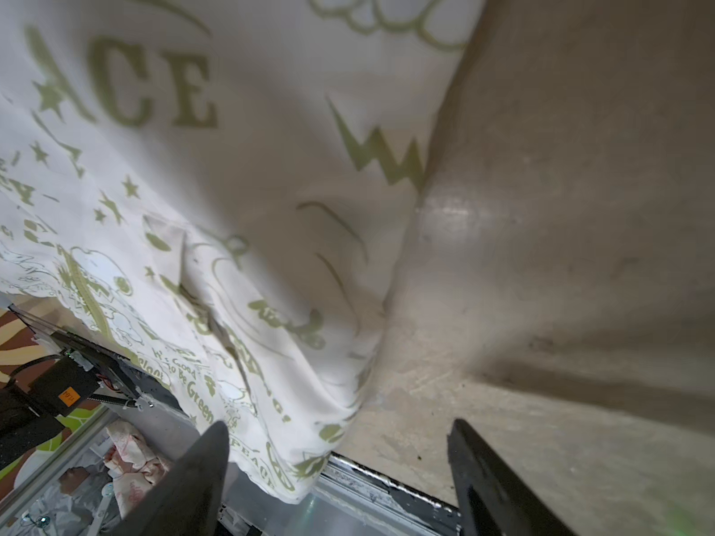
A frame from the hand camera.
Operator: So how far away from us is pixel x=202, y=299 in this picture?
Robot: around 11.3 cm
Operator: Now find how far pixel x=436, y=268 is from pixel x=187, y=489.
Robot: around 8.0 cm
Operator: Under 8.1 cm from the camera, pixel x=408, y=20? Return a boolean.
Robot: true
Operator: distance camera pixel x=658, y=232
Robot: around 6.1 cm
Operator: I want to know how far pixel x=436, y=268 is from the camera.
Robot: around 8.4 cm
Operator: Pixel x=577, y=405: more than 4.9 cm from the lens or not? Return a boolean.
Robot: true
